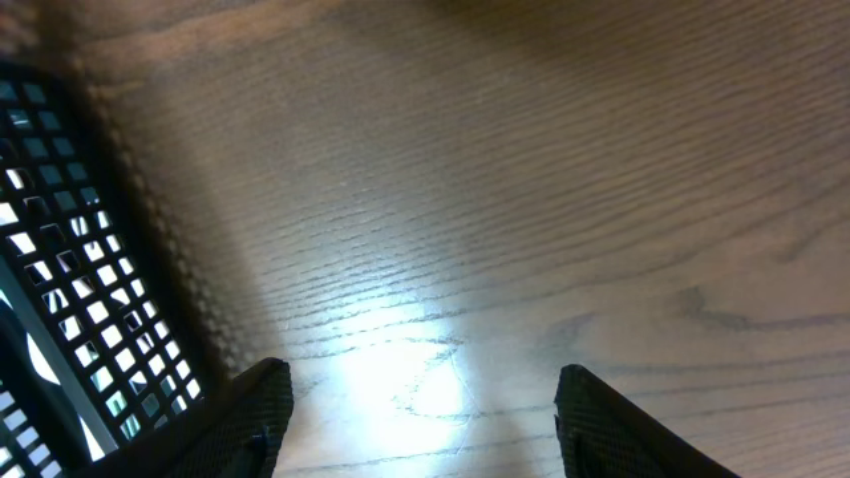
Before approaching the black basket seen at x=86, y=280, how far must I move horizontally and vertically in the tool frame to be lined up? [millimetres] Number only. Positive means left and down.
(+145, +22)

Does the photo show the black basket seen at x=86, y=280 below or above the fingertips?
above

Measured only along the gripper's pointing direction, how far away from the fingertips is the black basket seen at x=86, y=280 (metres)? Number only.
0.087

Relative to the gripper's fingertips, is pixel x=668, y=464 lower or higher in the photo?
lower

